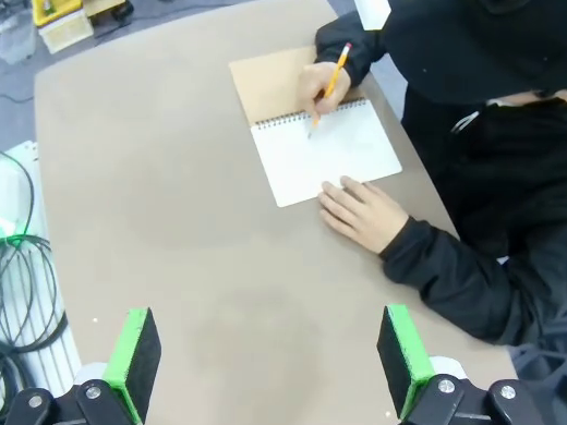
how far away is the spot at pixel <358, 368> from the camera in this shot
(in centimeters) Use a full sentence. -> The spot at pixel <358, 368> has a depth from the camera of 50.5cm.
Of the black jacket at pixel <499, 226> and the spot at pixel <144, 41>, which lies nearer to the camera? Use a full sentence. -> Comparing the black jacket at pixel <499, 226> with the spot at pixel <144, 41>, the nearer to the camera is the black jacket at pixel <499, 226>.
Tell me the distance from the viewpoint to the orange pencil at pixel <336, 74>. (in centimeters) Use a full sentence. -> The distance between the lens and the orange pencil at pixel <336, 74> is 56.5cm.
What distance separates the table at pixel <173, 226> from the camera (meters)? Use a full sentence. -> The table at pixel <173, 226> appears at a camera distance of 0.555m.
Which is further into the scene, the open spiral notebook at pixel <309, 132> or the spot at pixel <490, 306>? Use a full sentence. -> Seen from the camera, of the open spiral notebook at pixel <309, 132> and the spot at pixel <490, 306> the further one is the open spiral notebook at pixel <309, 132>.
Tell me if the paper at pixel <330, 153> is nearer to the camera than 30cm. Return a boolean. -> false
